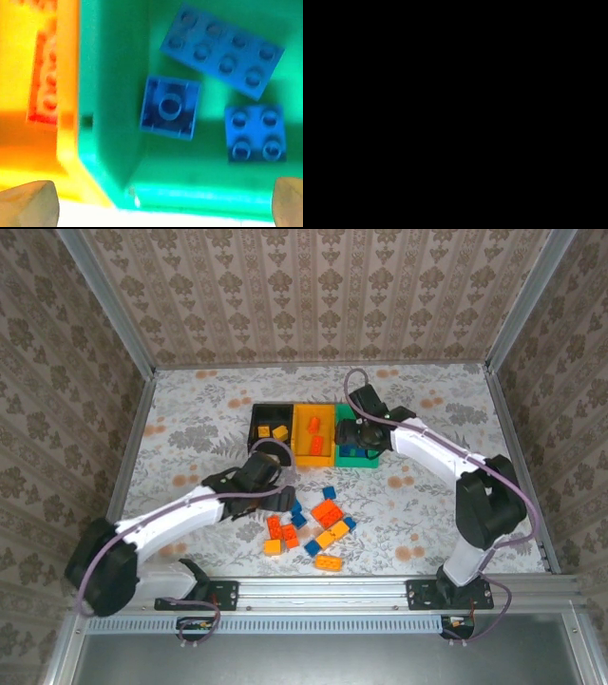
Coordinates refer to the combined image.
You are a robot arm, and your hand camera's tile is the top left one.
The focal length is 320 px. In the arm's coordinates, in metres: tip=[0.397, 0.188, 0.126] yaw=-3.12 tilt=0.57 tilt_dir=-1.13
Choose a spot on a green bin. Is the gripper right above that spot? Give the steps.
Green bin: at (223, 190)
Where the gripper would land: (207, 142)
Offset right in the picture ≈ 0.013 m
Offset up in the picture ≈ -0.018 m
Picture right, in the arm's axes = (cos(yaw), sin(yaw)) = (cos(-3.12), sin(-3.12)) = (-1.000, -0.022)
Picture up, in the arm's axes = (-sin(yaw), cos(yaw)) = (0.022, -1.000)
Move = offset right * picture right + offset up * picture up = 0.013 * (-1.000, -0.022) + (-0.018) * (0.022, -1.000) = (-0.013, 0.018) m
Target = tip + move = (0.397, 0.188) + (-0.013, 0.018) = (0.384, 0.206) m
Length of the move = sqrt((-0.013)^2 + 0.018^2) = 0.022 m
Lined up (within 0.02 m)? 0.022 >= 0.02, so no
